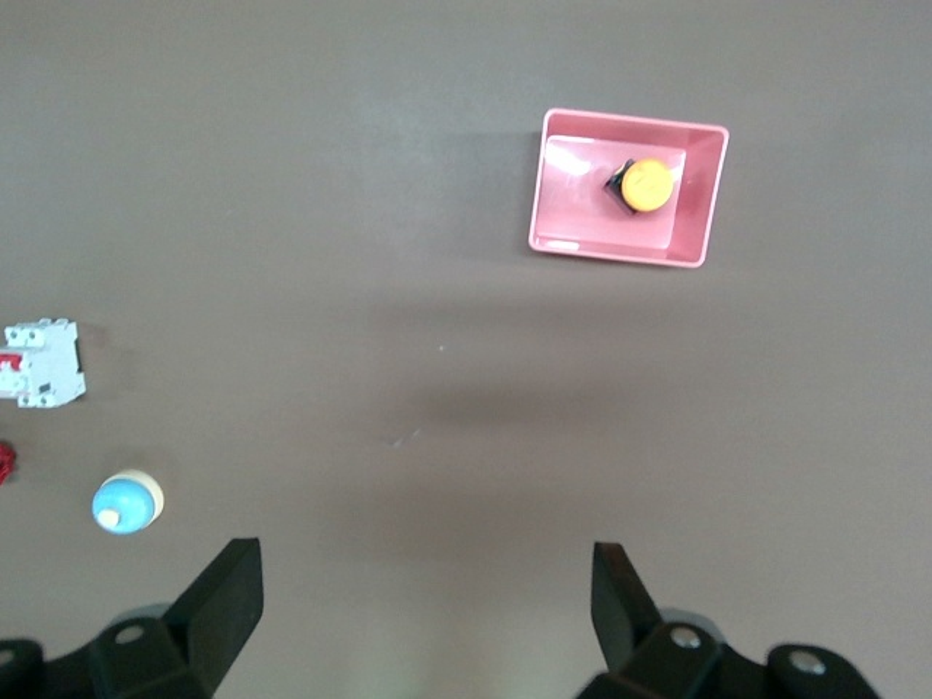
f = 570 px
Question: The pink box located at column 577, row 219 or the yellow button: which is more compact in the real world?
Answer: The yellow button

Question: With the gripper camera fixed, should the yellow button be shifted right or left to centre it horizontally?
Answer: Left

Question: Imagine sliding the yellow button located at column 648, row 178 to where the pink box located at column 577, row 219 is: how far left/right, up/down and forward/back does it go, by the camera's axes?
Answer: Left: 3.8 cm, down: 1.1 cm, forward: 8.7 cm

